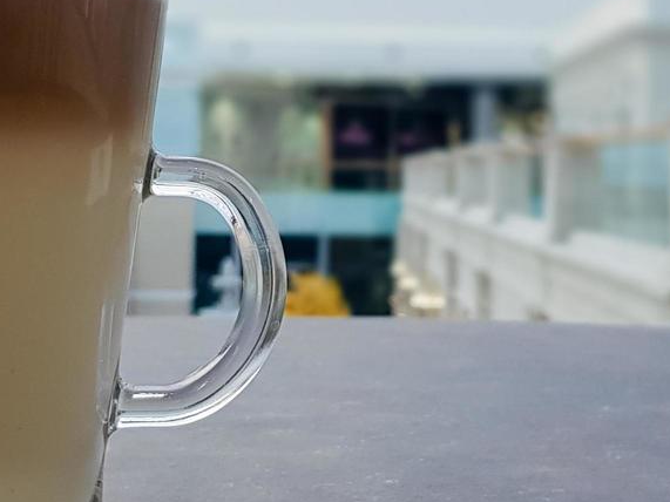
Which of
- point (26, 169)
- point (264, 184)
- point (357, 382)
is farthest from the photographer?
point (264, 184)

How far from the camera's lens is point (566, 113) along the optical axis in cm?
384

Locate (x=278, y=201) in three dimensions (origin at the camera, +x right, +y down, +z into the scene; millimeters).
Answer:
(-105, -95, 2935)

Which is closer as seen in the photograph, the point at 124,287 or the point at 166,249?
the point at 124,287

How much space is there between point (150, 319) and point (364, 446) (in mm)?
414

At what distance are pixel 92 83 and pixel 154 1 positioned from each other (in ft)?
0.10

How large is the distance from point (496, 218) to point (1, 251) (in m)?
3.47

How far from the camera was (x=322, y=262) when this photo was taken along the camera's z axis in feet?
9.34

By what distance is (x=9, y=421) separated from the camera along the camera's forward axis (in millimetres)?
388

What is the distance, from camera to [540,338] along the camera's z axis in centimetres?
88

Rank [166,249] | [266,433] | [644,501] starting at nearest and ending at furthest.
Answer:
[644,501] → [266,433] → [166,249]

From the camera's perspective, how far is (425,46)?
3.62m

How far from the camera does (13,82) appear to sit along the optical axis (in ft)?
1.26

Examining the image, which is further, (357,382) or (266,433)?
(357,382)

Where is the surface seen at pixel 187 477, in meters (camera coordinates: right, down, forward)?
(-0.05, 0.07, 0.51)

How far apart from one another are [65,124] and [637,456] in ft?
0.81

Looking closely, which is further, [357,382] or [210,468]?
[357,382]

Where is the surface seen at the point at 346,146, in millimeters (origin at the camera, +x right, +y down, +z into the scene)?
(27, -229, 3348)

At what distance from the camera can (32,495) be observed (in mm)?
392

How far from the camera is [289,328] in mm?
869

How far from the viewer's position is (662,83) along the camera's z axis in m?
3.22

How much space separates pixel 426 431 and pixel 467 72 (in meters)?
3.20

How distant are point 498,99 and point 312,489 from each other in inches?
131
